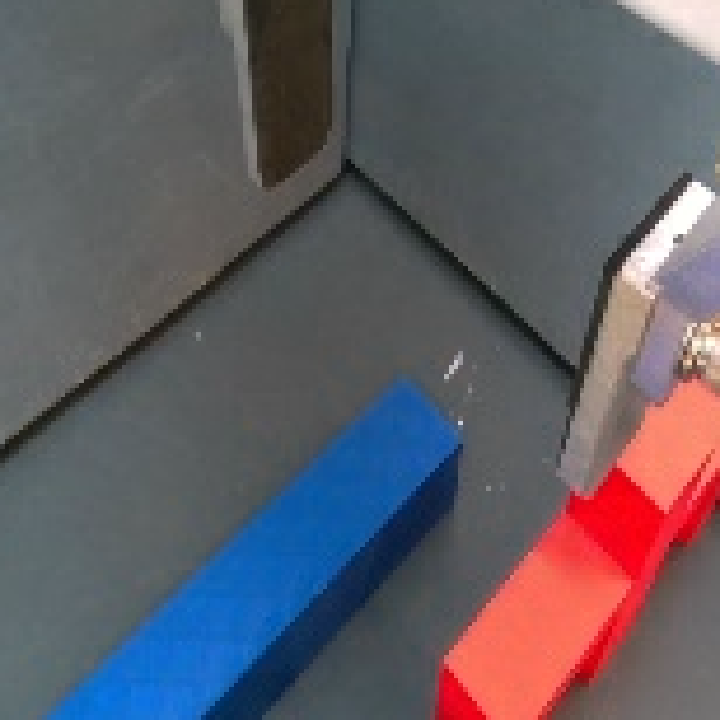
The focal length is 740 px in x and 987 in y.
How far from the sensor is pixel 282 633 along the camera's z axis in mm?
266

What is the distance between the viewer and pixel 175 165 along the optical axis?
1.277ft

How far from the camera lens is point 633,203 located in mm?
350

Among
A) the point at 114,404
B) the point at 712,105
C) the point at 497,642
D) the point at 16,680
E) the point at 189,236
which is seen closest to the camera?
the point at 497,642

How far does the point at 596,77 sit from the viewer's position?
356 mm

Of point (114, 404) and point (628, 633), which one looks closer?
point (628, 633)

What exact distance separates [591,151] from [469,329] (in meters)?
0.089

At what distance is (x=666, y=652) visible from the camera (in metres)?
0.298

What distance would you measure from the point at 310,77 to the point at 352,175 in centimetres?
30.1

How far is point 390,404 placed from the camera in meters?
0.318

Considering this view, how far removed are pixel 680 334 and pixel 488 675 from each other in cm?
13.6

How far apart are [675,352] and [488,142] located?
0.292 m

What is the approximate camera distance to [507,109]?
15.22 inches

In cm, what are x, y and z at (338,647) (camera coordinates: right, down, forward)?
(-0.9, 9.0, 30.1)

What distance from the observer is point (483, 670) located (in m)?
0.226

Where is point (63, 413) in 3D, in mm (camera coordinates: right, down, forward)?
(-146, 20, 364)

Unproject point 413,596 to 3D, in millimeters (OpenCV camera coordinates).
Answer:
(23, 77, 313)

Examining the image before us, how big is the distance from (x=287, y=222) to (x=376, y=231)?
0.052m

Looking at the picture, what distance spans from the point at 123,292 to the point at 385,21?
0.622ft

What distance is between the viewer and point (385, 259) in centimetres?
41.7

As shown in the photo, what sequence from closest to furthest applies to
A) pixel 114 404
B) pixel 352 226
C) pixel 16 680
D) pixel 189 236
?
pixel 16 680, pixel 114 404, pixel 189 236, pixel 352 226

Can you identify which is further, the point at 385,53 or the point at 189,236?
the point at 385,53

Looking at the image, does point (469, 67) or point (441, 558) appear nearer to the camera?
point (441, 558)
